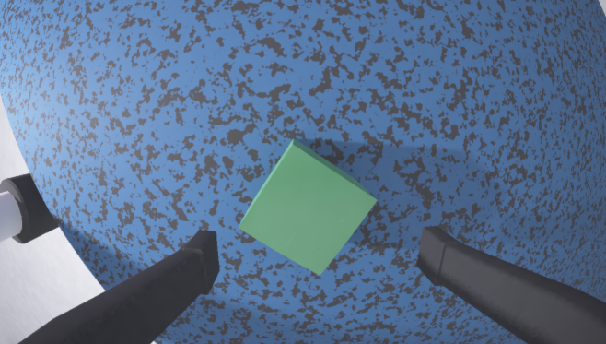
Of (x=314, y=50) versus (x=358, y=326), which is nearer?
(x=314, y=50)

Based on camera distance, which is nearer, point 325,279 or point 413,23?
point 413,23

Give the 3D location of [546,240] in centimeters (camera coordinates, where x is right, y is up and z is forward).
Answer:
(31.7, -9.5, 24.7)

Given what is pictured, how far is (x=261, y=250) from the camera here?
0.234 m

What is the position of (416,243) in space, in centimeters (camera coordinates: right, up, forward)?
(10.8, -6.9, 23.7)

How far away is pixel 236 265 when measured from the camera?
0.236 metres

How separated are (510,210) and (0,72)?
0.676 meters

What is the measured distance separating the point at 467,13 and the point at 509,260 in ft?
0.908

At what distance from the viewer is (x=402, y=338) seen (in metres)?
0.260

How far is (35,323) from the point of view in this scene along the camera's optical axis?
39.05 inches

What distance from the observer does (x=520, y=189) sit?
232 mm

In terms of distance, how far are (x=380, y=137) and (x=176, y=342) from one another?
1.039 ft

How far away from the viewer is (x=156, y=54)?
0.657ft

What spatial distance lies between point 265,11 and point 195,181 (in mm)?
156

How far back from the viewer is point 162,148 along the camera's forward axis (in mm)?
215

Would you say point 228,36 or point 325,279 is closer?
point 228,36

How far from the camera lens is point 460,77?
8.28 inches
